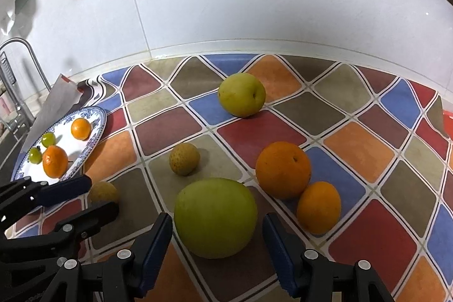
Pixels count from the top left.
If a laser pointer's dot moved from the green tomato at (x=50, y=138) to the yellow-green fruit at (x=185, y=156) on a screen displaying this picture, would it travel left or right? Right.
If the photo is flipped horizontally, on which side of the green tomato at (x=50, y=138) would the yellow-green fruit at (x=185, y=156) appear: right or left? Left.
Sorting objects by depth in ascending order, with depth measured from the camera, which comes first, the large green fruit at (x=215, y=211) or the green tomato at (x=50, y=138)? The large green fruit.
